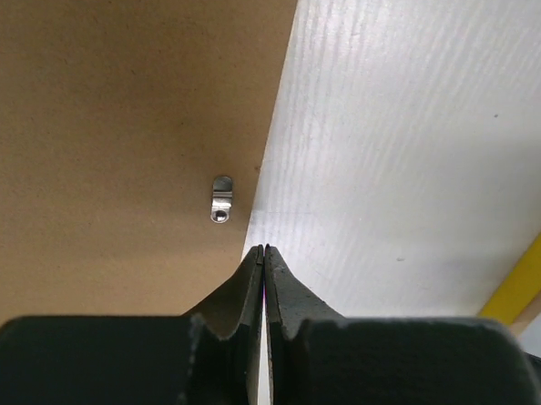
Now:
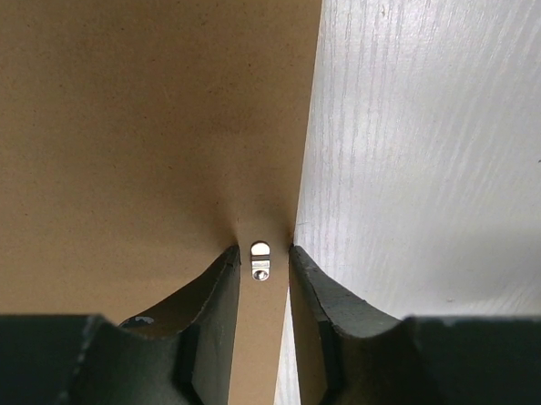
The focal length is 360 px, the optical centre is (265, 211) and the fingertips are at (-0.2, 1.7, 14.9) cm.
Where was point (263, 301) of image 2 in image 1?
[219, 248]
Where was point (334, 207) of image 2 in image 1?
[304, 144]
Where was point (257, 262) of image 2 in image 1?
[218, 199]
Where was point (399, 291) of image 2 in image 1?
[355, 246]
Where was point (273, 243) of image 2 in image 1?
[237, 180]
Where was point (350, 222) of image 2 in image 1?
[316, 164]
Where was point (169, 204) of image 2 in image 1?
[128, 119]
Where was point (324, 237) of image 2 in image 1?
[290, 177]
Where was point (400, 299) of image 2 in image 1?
[355, 255]
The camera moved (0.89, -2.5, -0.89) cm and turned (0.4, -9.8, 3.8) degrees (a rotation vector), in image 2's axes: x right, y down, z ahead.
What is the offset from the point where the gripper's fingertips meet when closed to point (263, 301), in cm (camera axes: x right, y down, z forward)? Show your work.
Same point in image 1: (219, 248)
Lens distortion: small
Corrected for the turn = (219, 248) rotated by (-0.4, 9.8, -3.8) degrees = (283, 251)
Disparity in y = 251 - 301 = -50 px
Pixels from centre = 251 - 211 = 40 px
Depth = (focal length · move down - pixels from centre · move ahead) / disparity = (360 · (-2.5) - 40 · (-0.89)) / (-50) = (-900 - (-35.6)) / (-50) = -864.4 / (-50) = 17.3 cm
Right of the camera = (x - centre x) · depth / focal length = (263 - 265) · 17.3 / 360 = -0.1 cm
Down from the camera = (y - centre y) · depth / focal length = (301 - 211) · 17.3 / 360 = 4.3 cm
Offset = (right, down, depth) - fingertips = (-0.1, 4.3, 17.3) - (-0.2, 1.7, 14.9) = (0.1, 2.6, 2.4) cm
Would the fingertips close on that exact spot? no
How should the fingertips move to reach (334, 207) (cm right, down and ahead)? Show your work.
Same point in image 1: (304, 144)
Lens distortion: small
Corrected for the turn = (304, 144) rotated by (-0.4, 9.8, -3.8) degrees = (363, 140)
Disparity in y = 140 - 207 = -67 px
Pixels from centre = 140 - 211 = -71 px
Depth = (focal length · move down - pixels from centre · move ahead) / disparity = (360 · (-2.5) - (-71) · (-0.89)) / (-67) = (-900 - 63.19) / (-67) = -963.19 / (-67) = 14.4 cm
Right of the camera = (x - centre x) · depth / focal length = (334 - 265) · 14.4 / 360 = 2.8 cm
Down from the camera = (y - centre y) · depth / focal length = (207 - 211) · 14.4 / 360 = -0.2 cm
Offset = (right, down, depth) - fingertips = (2.8, -0.2, 14.4) - (-0.2, 1.7, 14.9) = (3.0, -1.9, -0.5) cm
Would the fingertips close on that exact spot? maybe
